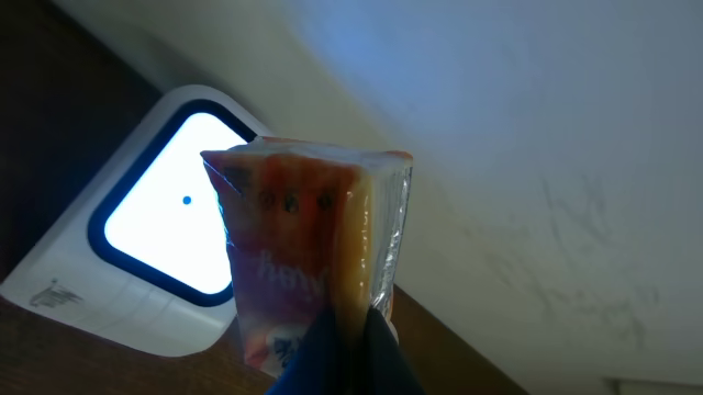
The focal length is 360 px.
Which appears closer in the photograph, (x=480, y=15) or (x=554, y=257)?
(x=480, y=15)

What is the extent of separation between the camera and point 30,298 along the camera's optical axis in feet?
0.506

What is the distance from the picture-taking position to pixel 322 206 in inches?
3.36

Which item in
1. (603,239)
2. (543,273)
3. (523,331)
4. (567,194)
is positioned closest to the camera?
(567,194)

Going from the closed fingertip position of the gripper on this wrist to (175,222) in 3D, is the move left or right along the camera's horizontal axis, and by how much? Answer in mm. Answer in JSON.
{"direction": "left", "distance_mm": 82}

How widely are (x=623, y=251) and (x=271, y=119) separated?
0.266 meters

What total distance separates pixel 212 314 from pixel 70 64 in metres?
0.178

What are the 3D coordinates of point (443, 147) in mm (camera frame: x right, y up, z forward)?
(60, 31, 226)

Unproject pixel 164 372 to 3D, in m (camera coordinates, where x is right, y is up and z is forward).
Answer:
(-0.111, -0.106, 0.212)

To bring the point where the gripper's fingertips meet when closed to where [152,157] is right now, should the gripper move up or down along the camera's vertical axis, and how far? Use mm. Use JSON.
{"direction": "up", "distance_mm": 53}

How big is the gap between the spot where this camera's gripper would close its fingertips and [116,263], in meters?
0.115

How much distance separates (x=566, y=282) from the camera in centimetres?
29.8

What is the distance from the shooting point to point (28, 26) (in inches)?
8.11

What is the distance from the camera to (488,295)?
1.166 feet

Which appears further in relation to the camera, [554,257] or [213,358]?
[554,257]

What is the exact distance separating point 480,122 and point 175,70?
201 mm

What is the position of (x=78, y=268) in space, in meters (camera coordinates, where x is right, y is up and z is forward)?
(-0.111, -0.030, 0.146)

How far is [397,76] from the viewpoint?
197 millimetres

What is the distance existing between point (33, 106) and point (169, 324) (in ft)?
0.485

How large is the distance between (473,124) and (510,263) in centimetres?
15.1

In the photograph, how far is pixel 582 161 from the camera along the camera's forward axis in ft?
0.674

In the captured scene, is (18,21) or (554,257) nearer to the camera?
(18,21)

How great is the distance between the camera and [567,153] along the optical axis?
204mm

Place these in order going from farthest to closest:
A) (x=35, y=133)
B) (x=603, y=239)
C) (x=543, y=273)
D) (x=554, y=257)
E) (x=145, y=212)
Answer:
(x=543, y=273), (x=554, y=257), (x=603, y=239), (x=35, y=133), (x=145, y=212)

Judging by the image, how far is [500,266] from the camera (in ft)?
1.012

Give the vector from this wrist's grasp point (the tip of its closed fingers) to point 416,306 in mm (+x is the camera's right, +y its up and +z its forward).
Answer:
(79, -93, 318)

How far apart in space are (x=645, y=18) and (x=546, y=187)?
0.349 ft
